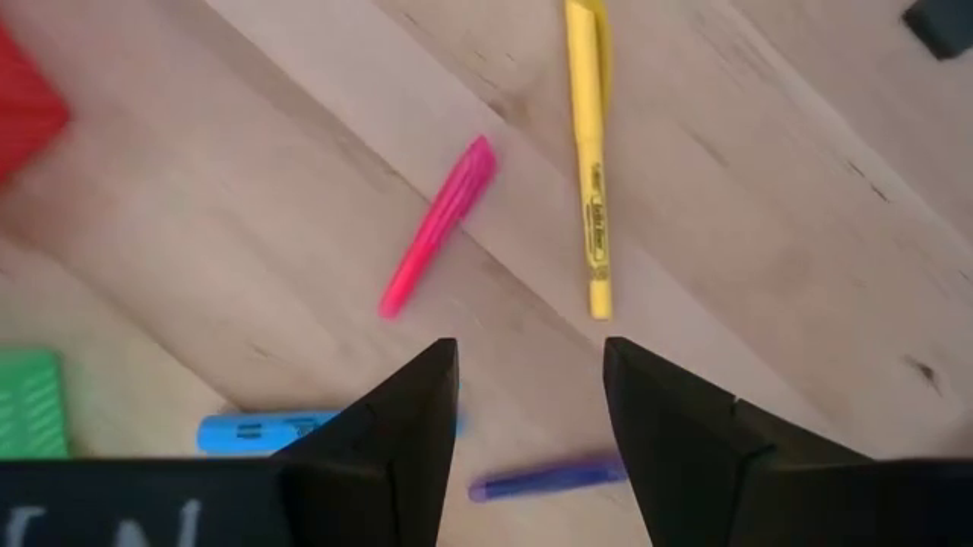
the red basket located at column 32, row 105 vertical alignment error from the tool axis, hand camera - up by 5 cm
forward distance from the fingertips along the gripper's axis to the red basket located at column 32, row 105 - 12 cm
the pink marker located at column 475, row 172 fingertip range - 12 cm
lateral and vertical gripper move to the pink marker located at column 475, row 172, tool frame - left by 2 cm; up by 3 cm
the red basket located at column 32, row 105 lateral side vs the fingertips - left
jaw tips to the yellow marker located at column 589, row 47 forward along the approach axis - 11 cm
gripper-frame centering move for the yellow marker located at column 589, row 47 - right by 3 cm; up by 7 cm
